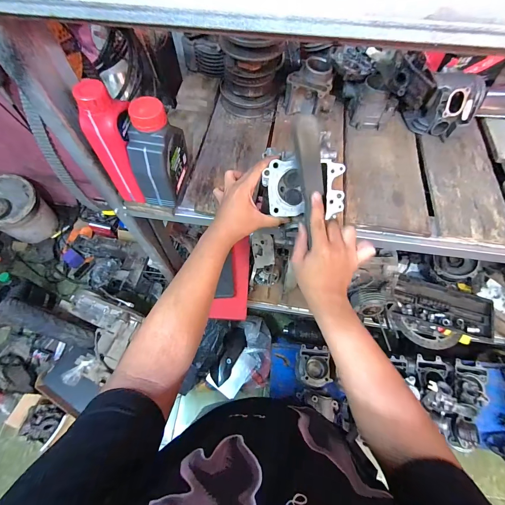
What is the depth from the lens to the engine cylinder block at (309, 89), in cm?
70.1
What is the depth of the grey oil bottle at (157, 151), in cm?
52.0
